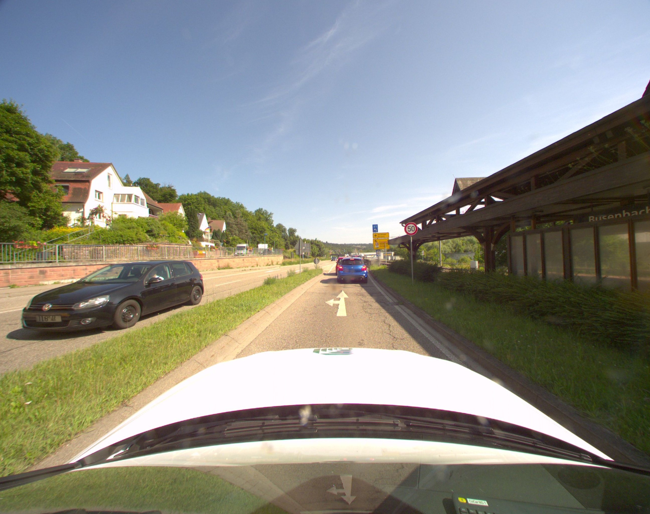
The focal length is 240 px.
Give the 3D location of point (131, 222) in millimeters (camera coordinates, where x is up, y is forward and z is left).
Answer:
(3333, 24866, 20284)

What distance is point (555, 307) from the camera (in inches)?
182

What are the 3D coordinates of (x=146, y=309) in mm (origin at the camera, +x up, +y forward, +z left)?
(-1259, 5768, 4341)

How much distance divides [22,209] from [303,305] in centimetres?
2437

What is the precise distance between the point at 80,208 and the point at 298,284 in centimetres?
3159

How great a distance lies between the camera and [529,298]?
17.3 feet

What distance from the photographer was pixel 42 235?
65.2 feet

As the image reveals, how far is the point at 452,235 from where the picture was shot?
15696 mm

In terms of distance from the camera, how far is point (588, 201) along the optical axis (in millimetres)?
6008

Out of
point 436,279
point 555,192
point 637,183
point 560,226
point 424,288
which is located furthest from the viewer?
point 436,279

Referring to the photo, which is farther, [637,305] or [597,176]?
[597,176]

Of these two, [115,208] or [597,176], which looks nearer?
[597,176]

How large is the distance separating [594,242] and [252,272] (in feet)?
75.4

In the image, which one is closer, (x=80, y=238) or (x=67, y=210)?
(x=80, y=238)

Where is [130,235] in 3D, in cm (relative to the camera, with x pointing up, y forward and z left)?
(196, 2365, 1940)

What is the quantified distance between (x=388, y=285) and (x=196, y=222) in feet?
209

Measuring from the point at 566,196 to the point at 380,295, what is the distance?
582 cm

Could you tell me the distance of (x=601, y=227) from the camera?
16.7ft

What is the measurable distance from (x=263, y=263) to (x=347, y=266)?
25216 millimetres

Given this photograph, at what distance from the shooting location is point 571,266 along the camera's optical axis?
5817mm

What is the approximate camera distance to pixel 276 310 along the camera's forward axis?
261 inches

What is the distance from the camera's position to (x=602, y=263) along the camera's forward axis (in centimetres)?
508

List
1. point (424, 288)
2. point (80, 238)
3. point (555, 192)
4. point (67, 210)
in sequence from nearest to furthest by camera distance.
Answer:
point (555, 192) → point (424, 288) → point (80, 238) → point (67, 210)
